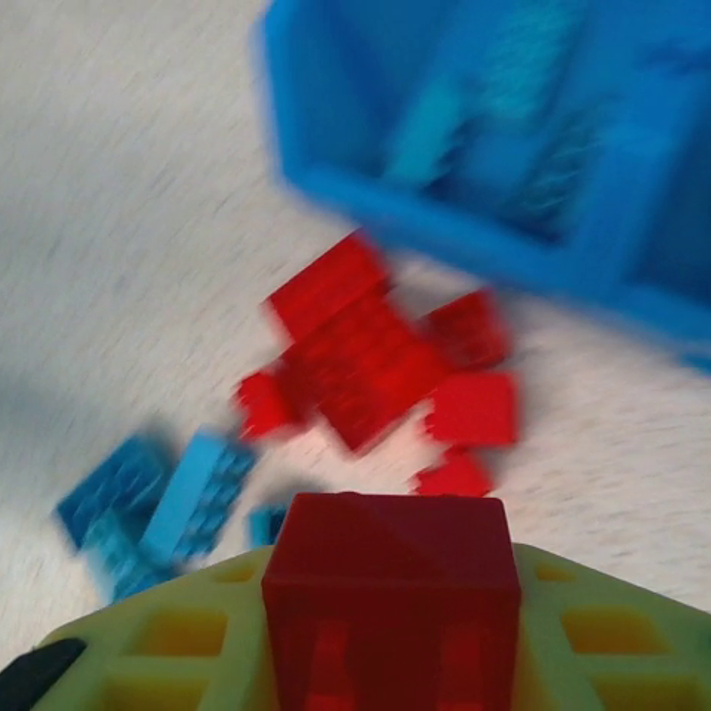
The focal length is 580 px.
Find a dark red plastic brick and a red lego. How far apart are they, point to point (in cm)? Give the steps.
Dark red plastic brick: pixel (348, 270), depth ≈ 29.6 cm
Red lego: pixel (405, 581), depth ≈ 7.0 cm
Gap in the image plane ≈ 7.6 cm
Depth gap = 29.6 - 7.0 = 22.6 cm
Total distance = √(gap in the image plane² + depth gap²) = √(7.6² + 22.6²) = 23.8 cm
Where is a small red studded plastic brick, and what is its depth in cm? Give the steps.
Location: (467, 329)
Edges: (453, 302), (484, 368)
Size in the image = √((484 - 453)² + (368 - 302)²) = 73 px
Actual size ≈ 3.4 cm
Depth = focal length · actual size / size in the image = 580 · 3.4 / 73 = 27.0 cm
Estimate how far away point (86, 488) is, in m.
0.311
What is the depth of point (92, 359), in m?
0.355
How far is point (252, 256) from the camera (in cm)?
33.7
